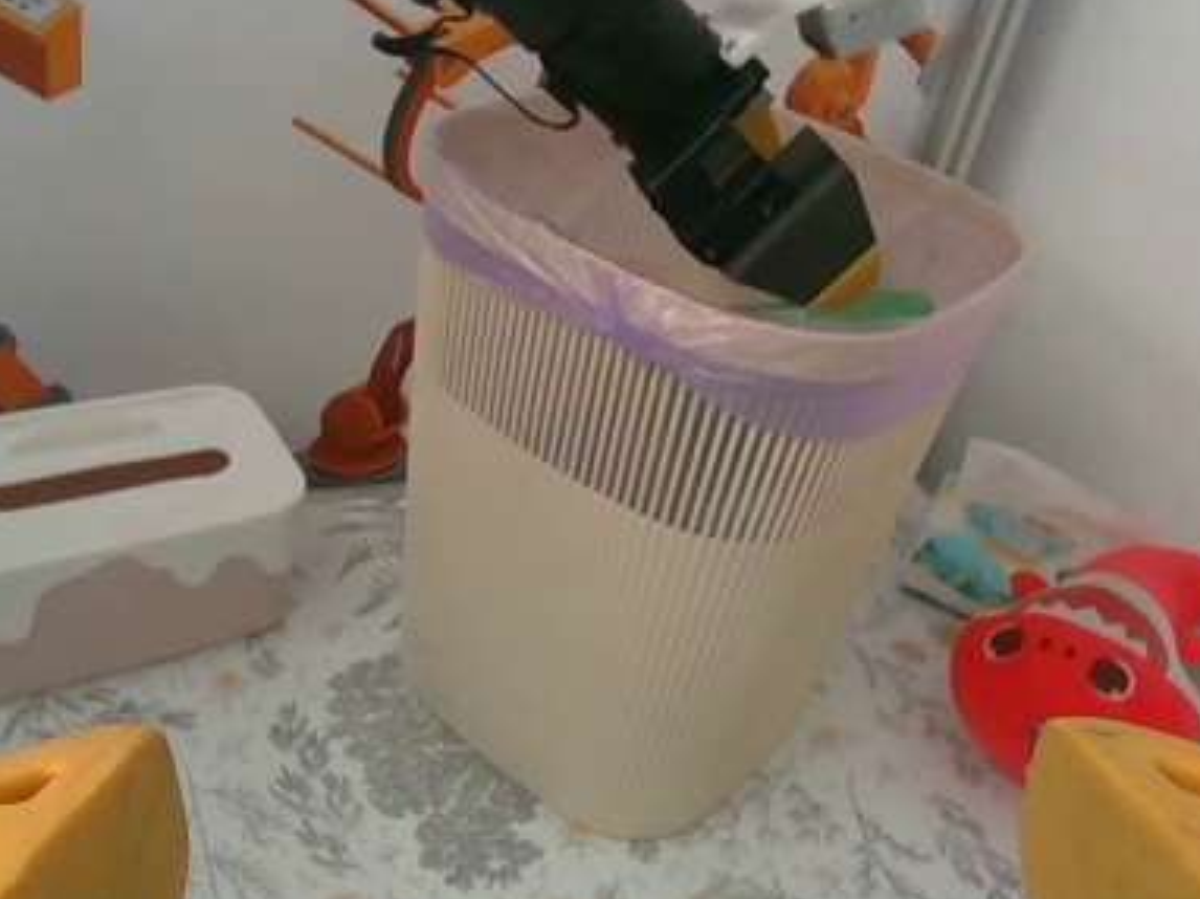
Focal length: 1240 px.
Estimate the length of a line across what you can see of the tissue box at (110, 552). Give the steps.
True size ≈ 14.2 cm
Edge pixels: (76, 406), (137, 663)
Size in pixels = √((137 − 76)² + (663 − 406)²) = 264 px
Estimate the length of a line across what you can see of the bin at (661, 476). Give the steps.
True size ≈ 23.2 cm
Edge pixels: (418, 331), (878, 557)
Size in pixels = √((878 − 418)² + (557 − 331)²) = 513 px
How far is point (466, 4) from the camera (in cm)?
44.6
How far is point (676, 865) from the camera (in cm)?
59.7
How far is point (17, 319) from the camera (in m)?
0.733
